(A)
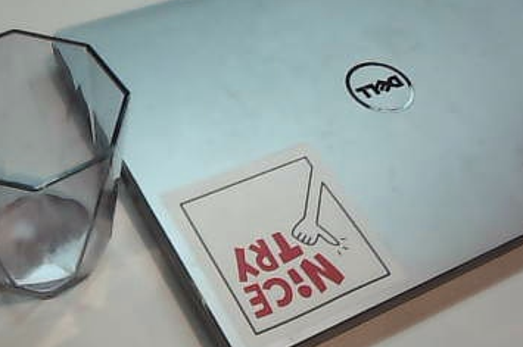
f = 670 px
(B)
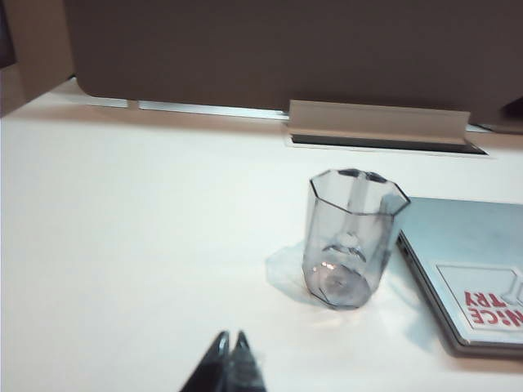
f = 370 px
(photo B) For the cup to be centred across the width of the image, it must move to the left.
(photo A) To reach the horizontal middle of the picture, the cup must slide right.
